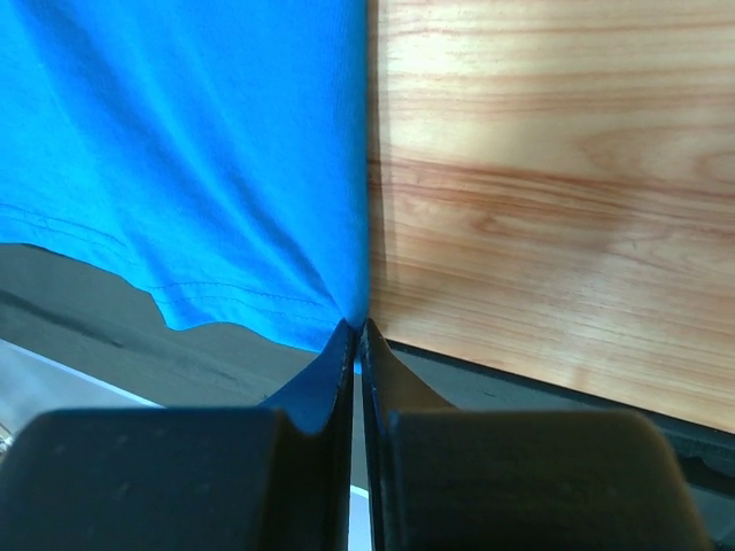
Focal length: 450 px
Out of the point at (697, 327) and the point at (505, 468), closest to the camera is the point at (505, 468).
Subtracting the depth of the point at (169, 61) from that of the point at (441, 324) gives 2.4 centimetres.
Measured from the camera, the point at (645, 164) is 8.5 centimetres away.
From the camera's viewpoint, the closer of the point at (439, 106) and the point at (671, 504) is the point at (671, 504).
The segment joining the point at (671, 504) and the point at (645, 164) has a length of 7.5 centimetres.
